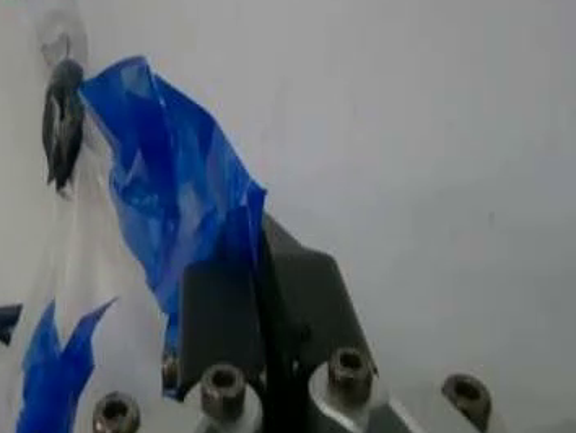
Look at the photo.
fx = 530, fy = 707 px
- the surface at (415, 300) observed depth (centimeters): 34.3
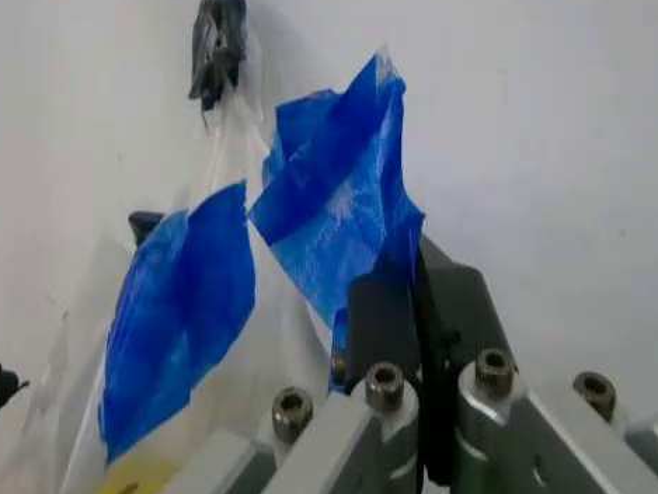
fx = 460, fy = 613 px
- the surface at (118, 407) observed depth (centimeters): 20.2
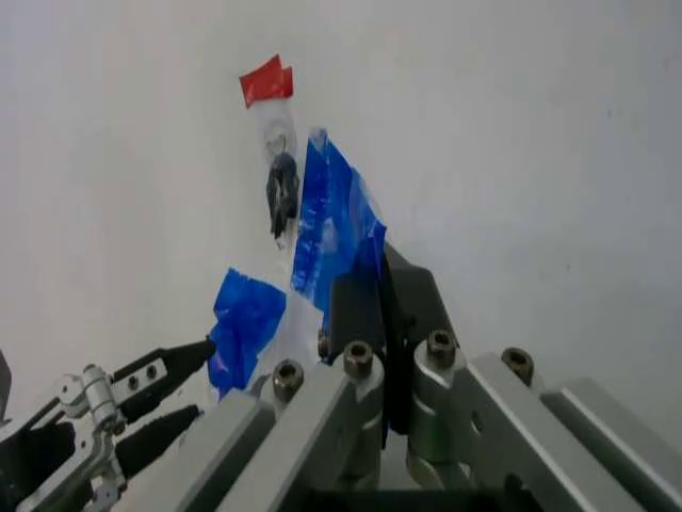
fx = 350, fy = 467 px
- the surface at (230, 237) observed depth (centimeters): 40.8
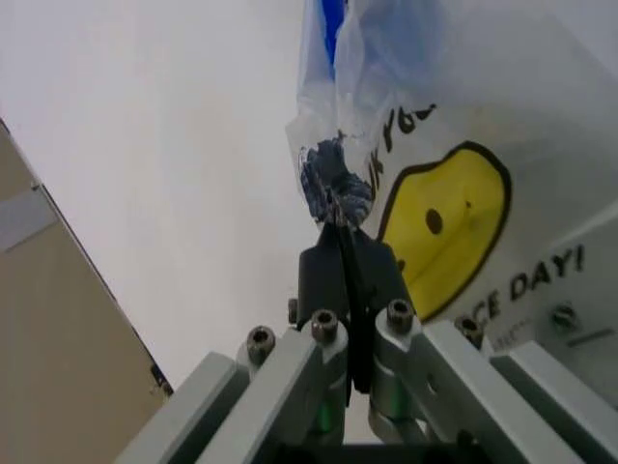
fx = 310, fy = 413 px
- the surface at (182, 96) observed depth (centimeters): 44.1
